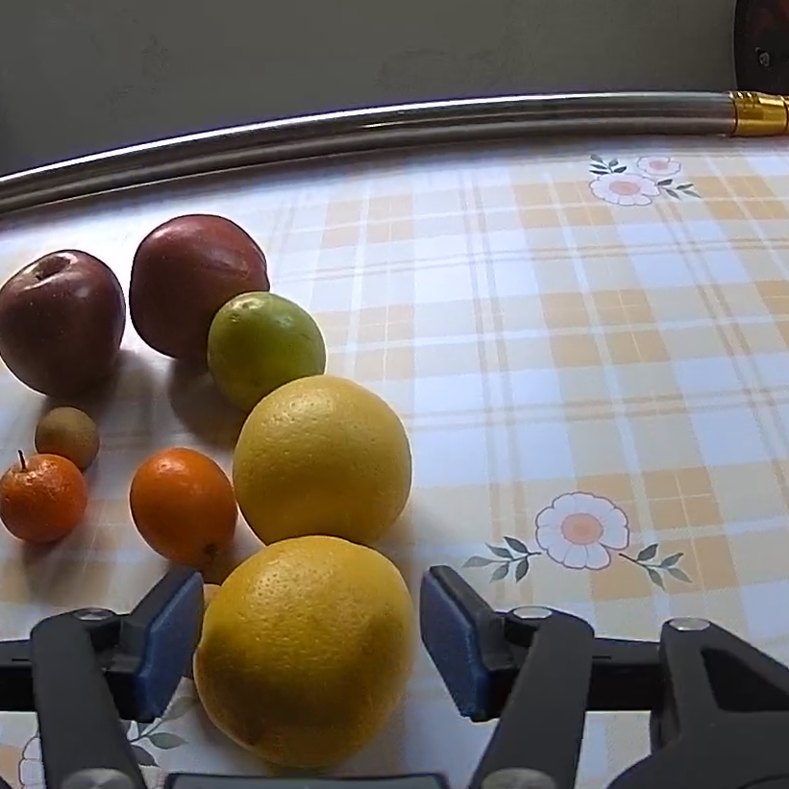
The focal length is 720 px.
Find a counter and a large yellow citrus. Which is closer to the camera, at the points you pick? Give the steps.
Counter: at (745, 385), depth: about 24.1 cm
Large yellow citrus: at (322, 460), depth: about 20.1 cm
Comparison: 20.1 < 24.1
Answer: large yellow citrus
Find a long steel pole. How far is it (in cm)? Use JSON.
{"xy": [312, 135], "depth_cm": 43.7}
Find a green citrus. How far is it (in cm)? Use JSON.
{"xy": [266, 350], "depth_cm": 26.1}
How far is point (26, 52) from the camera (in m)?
1.343
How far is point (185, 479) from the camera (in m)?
0.228
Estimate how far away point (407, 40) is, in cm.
126.6
